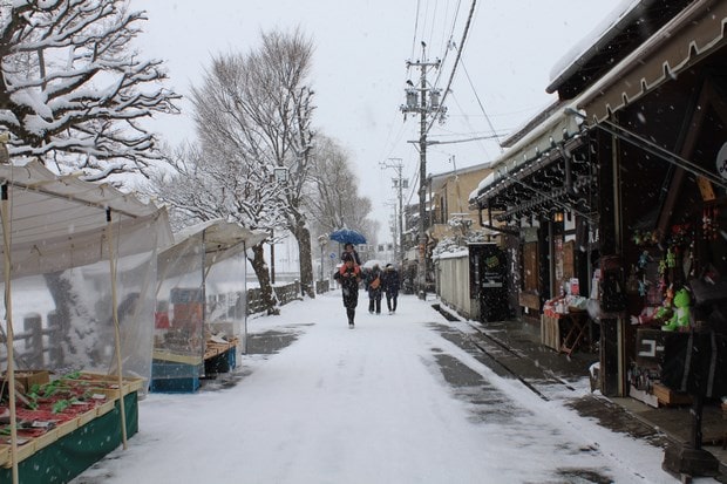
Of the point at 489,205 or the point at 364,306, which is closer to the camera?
the point at 489,205

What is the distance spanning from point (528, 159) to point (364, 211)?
6316 centimetres

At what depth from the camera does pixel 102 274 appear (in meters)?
6.79

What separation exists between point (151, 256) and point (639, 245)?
554 cm

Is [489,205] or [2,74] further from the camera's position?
[489,205]

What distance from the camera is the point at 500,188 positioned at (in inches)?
529

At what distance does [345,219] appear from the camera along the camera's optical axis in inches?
2055

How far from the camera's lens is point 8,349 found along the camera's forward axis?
4.26 metres

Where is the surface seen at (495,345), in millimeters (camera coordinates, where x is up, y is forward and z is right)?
(-2141, 13469, 2737)

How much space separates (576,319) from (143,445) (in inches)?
301

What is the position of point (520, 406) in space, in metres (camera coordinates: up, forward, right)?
(-1.93, 7.64, 1.84)

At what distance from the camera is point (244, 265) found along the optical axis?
11469 mm

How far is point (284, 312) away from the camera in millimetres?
25000

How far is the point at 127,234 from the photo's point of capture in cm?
700

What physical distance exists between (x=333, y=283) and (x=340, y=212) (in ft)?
62.0

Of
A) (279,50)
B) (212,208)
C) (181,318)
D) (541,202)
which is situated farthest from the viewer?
(279,50)

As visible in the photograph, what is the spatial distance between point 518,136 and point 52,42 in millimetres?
12296

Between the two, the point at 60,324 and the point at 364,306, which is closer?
the point at 60,324

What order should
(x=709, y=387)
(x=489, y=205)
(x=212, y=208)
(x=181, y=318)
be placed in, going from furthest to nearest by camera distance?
(x=212, y=208), (x=489, y=205), (x=181, y=318), (x=709, y=387)

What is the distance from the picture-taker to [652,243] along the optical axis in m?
7.46

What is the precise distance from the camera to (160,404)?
7.95m

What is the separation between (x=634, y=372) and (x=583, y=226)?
4.21 metres

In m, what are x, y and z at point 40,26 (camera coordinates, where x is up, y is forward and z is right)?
(3.71, 11.16, -5.56)
